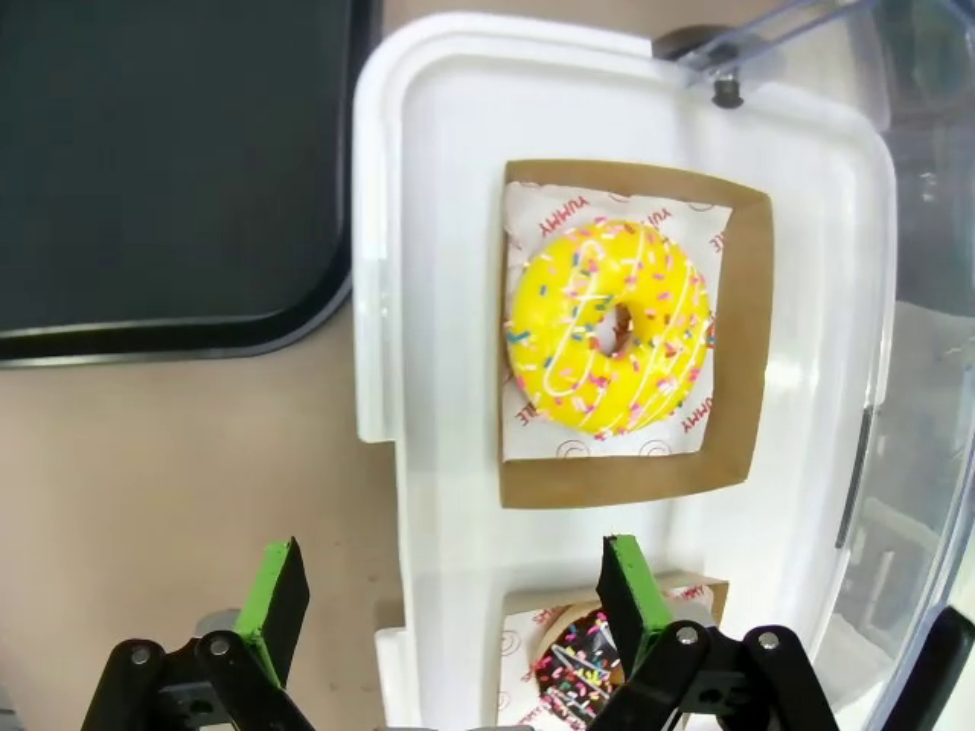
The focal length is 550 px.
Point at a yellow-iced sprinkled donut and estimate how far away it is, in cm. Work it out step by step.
Position in the image: (607, 265)
Endpoints: (578, 429), (641, 223)
Size in the image = sqrt((641 - 578)**2 + (429 - 223)**2) = 215 px
Real size ~ 9.0 cm
Distance from the camera = focal length * real size / size in the image = 550 * 9.0 / 215 = 23.0 cm
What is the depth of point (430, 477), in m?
0.251
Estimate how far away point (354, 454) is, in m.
0.250
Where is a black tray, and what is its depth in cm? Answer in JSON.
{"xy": [174, 130], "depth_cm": 20.4}
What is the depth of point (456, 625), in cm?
27.2
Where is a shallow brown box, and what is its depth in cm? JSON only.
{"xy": [590, 480], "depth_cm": 25.0}
